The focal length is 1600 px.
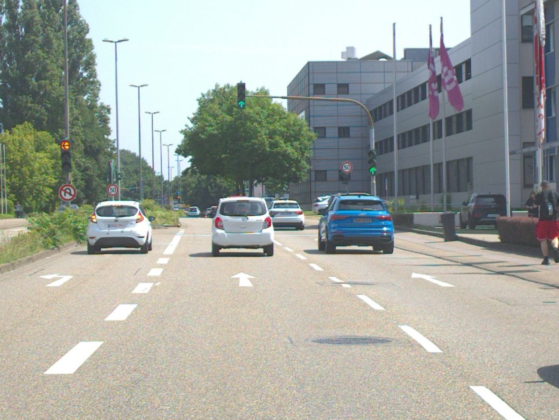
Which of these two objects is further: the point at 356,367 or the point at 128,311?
the point at 128,311

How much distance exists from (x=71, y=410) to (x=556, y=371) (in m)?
5.01

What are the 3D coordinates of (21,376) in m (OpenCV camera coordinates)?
(-2.19, 1.41, 13.59)

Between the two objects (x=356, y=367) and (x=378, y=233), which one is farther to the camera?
(x=378, y=233)

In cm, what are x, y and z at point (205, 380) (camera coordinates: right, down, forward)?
(-62, 140, 1325)

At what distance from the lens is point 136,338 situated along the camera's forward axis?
17.2 m

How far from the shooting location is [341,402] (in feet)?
39.5

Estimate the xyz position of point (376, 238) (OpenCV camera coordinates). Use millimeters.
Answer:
(2547, 755, 42221)

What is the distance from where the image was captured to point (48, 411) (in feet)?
37.2

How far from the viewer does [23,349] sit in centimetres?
1590

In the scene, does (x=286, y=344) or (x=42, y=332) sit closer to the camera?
(x=286, y=344)

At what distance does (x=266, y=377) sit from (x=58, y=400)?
217 centimetres

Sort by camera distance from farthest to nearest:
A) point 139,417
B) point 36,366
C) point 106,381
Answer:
point 36,366 → point 106,381 → point 139,417

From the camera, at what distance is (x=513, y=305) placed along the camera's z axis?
74.6 ft

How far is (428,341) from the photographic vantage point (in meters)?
16.9

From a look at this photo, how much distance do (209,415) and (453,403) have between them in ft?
6.63

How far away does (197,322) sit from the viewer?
19.5m

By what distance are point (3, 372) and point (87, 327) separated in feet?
15.7

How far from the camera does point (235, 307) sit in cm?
2216

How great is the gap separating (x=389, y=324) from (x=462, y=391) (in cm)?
660

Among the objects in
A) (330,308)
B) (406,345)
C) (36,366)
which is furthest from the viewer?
(330,308)

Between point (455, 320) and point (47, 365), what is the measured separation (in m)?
7.12

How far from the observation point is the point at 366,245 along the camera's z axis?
42.5 meters
